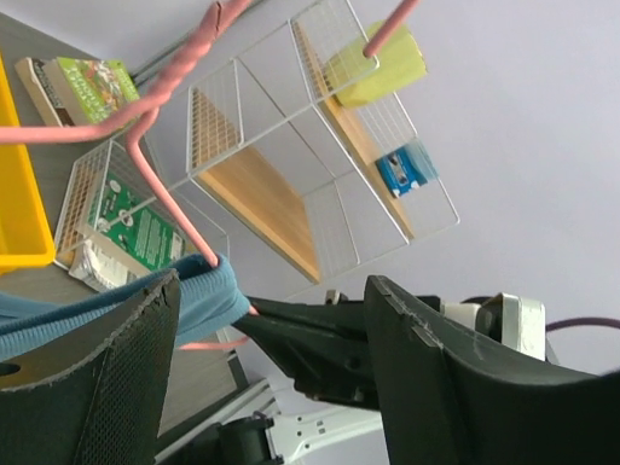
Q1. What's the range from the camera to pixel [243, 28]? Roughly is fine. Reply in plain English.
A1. Roughly 100cm from the viewpoint.

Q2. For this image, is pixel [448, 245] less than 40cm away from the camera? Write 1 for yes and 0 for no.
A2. 0

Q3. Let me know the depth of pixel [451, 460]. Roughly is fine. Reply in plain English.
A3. It's 8cm away.

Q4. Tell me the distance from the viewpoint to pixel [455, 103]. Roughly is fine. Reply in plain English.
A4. The depth is 86cm.

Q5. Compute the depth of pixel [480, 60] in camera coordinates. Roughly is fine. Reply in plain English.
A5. 85cm or so.

